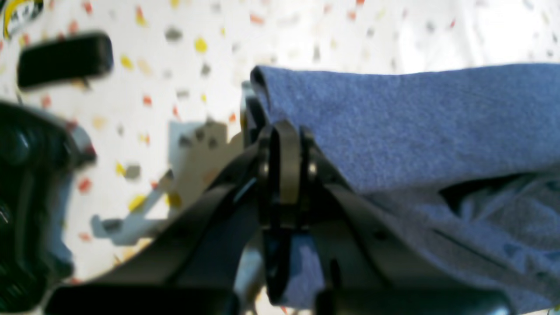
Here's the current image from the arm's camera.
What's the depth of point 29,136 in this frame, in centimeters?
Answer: I'd say 12.9 cm.
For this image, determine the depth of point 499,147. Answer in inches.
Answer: The camera is 6.0 in from point 499,147.
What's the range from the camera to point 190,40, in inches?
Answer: About 7.1 in from the camera.
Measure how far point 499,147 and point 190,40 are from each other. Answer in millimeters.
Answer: Somewhere around 229 mm.
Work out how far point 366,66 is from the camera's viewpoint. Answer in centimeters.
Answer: Roughly 17.8 cm from the viewpoint.
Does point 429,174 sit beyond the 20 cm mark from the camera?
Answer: no
